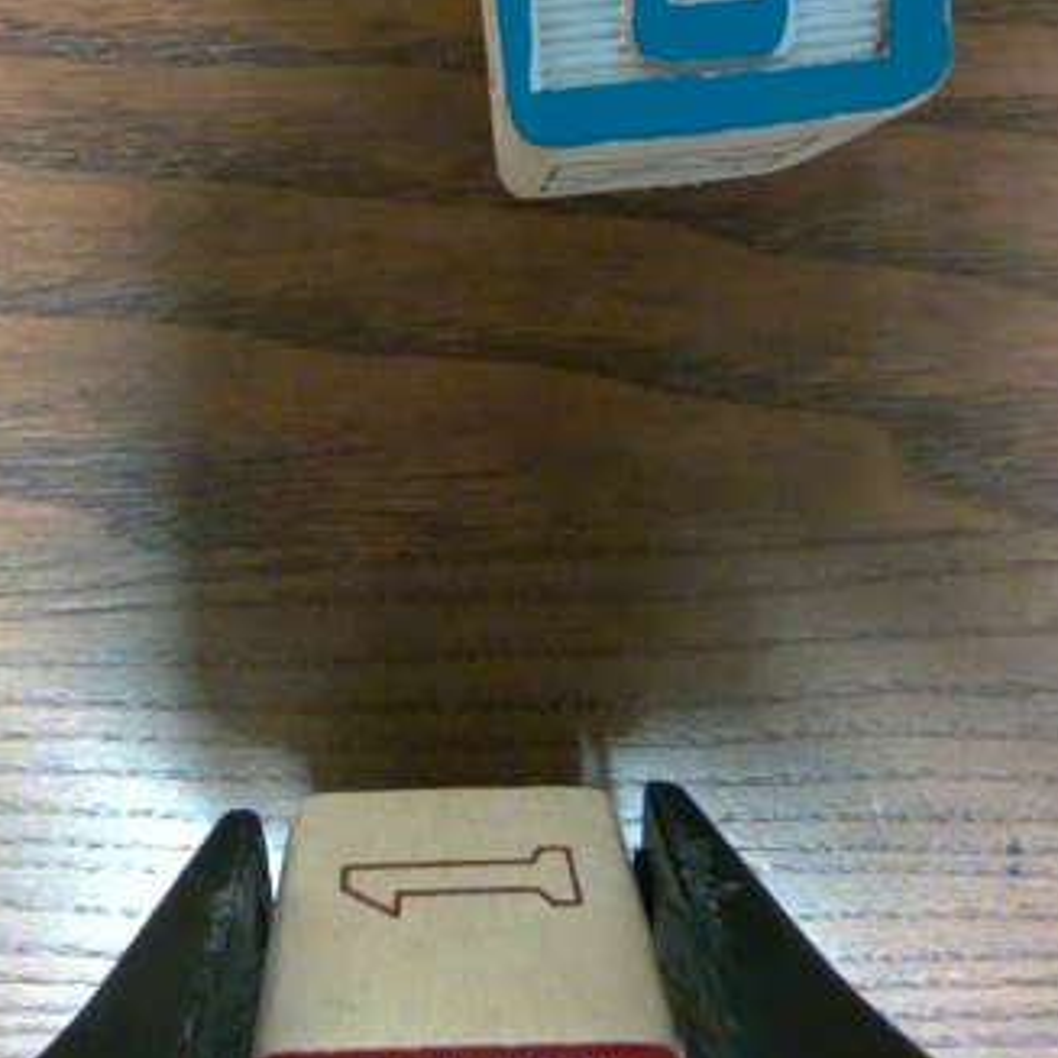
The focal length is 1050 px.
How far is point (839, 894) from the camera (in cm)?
11.1
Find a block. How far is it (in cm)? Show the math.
Location: (700, 56)
Opposite edges: (490, 67), (946, 67)
Apparent size = 946 - 490 = 456 px
Physical size ≈ 3.0 cm
Distance from the camera = focal length * physical size / apparent size = 1050 * 3.0 / 456 = 6.9 cm
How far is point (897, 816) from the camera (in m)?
0.110
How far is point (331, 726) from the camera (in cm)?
11.0
